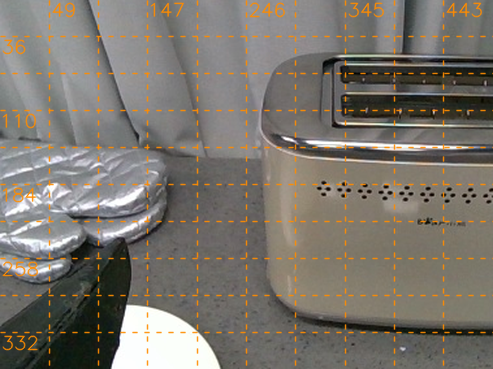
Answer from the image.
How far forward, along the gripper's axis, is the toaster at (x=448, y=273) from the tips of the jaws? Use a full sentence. Ignoring sideways offset, the toaster at (x=448, y=273) is ahead of the fingertips along the gripper's pointing direction by 190 millimetres.
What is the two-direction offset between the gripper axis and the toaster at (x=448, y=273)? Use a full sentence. The planar move that aligns the end effector with the toaster at (x=448, y=273) is 101 millimetres right and 196 millimetres down.
